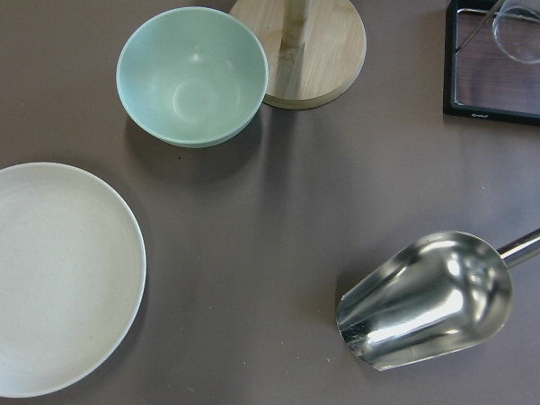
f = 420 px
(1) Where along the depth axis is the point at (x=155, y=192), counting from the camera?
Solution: About 405 mm.
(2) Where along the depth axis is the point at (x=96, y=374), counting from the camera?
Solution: About 368 mm.
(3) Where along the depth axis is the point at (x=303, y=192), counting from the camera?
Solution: About 408 mm.
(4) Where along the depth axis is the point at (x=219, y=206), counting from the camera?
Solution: About 403 mm.
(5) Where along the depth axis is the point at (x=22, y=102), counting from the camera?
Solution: About 420 mm.
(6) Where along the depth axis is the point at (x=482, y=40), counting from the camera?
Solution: About 446 mm.
